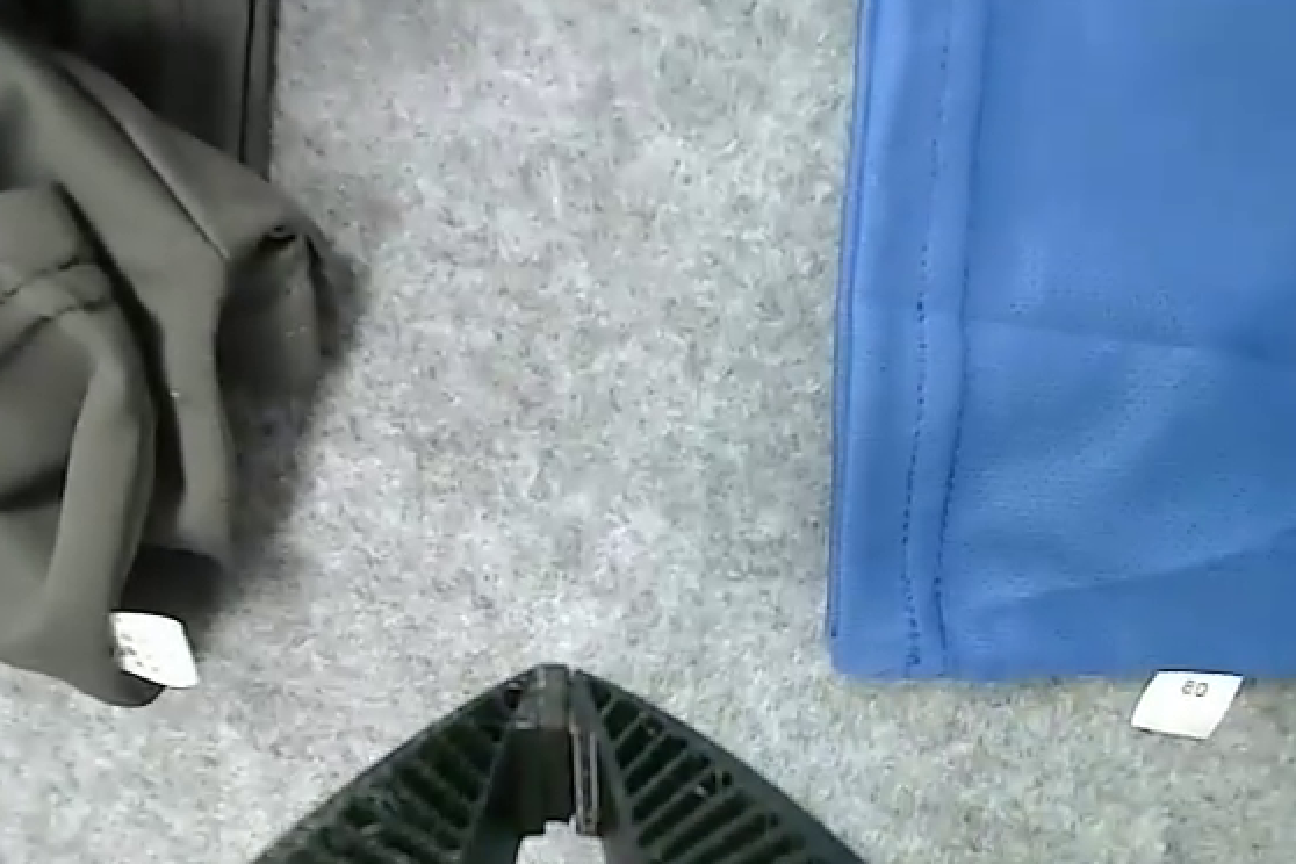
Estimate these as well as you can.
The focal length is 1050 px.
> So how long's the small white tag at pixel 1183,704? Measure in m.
0.016 m
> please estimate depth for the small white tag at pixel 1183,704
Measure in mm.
187 mm
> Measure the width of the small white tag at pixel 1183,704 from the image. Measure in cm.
1.1 cm
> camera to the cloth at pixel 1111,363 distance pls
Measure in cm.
17.1 cm
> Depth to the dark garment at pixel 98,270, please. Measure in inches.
6.3 in
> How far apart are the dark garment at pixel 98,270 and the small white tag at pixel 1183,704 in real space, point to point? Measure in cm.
19.3 cm
